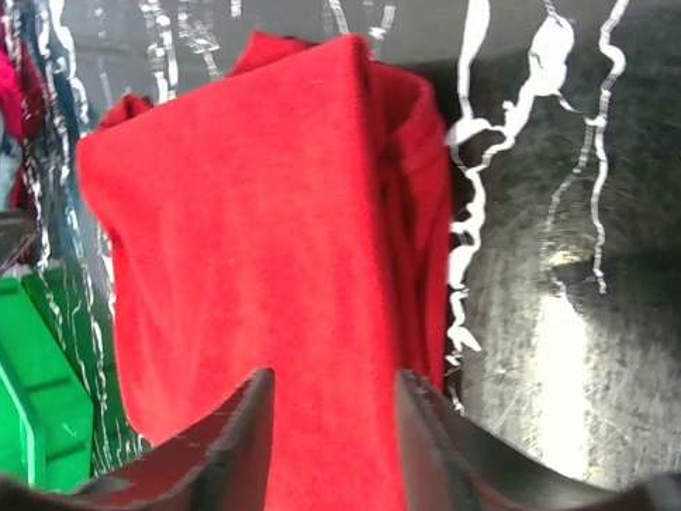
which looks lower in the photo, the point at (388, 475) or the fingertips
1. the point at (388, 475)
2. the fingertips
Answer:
1
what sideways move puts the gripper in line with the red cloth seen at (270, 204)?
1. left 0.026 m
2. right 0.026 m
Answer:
1
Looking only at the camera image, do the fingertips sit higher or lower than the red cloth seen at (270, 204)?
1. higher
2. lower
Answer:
2
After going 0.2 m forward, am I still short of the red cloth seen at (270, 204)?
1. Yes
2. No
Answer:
2
